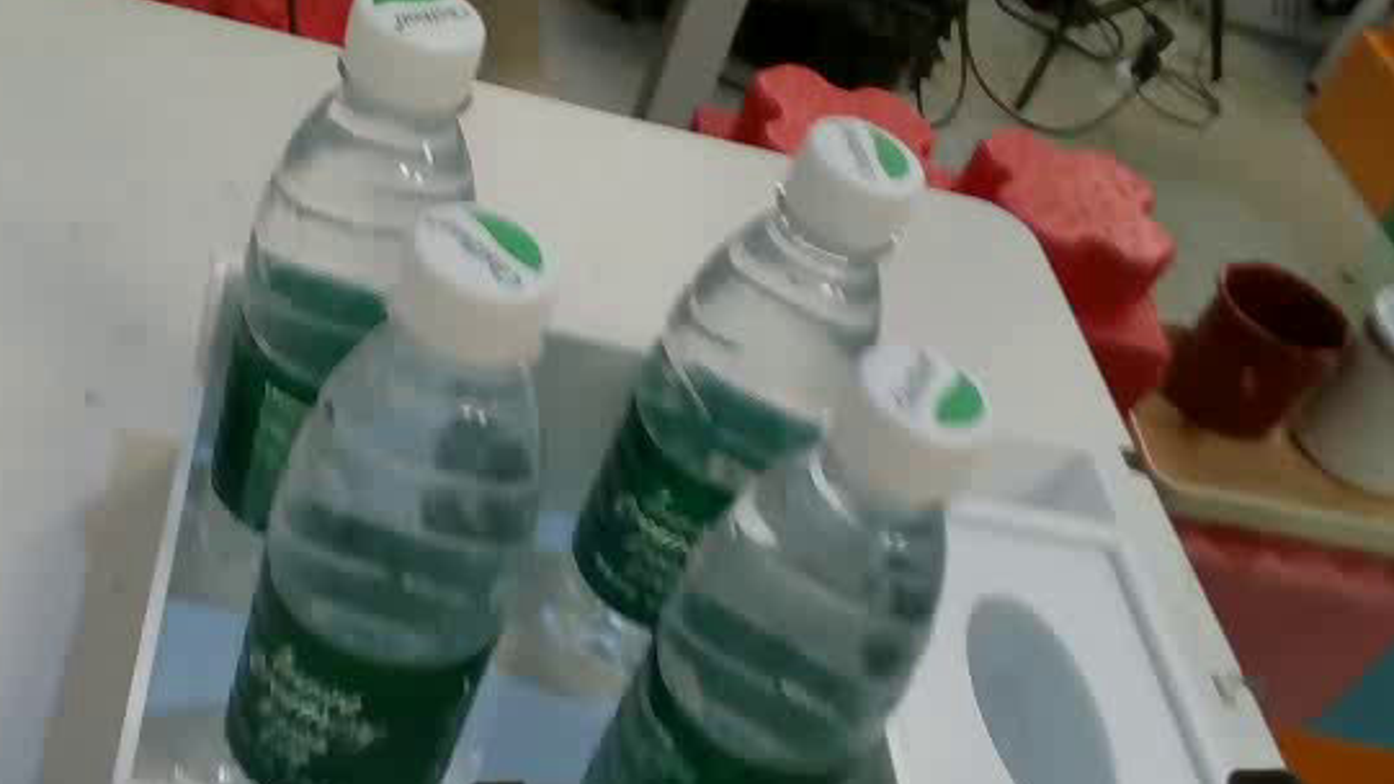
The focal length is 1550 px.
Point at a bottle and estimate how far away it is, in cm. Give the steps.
Location: (766, 692)
Edges: (691, 560), (914, 667)
Apparent size = sqrt((914 - 691)**2 + (667 - 560)**2) = 247 px
Real size ~ 5.5 cm
Depth = focal length * real size / apparent size = 1550 * 5.5 / 247 = 34.5 cm
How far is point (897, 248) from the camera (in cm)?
73.6
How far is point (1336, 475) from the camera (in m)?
1.08
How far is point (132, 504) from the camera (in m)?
0.49
